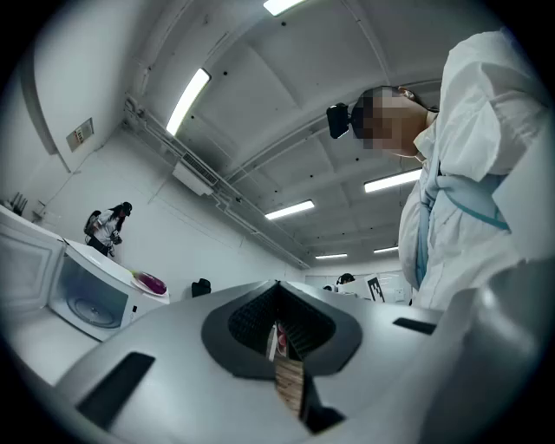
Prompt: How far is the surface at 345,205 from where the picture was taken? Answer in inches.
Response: I'd say 136.1 in.

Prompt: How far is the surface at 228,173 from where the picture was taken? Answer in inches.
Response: I'd say 112.6 in.

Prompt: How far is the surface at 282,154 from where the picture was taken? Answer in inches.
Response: I'd say 97.1 in.

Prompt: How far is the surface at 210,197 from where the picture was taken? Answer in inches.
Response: I'd say 127.3 in.

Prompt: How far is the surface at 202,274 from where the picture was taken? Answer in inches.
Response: I'd say 105.0 in.

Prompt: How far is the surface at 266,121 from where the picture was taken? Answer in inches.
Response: I'd say 72.8 in.

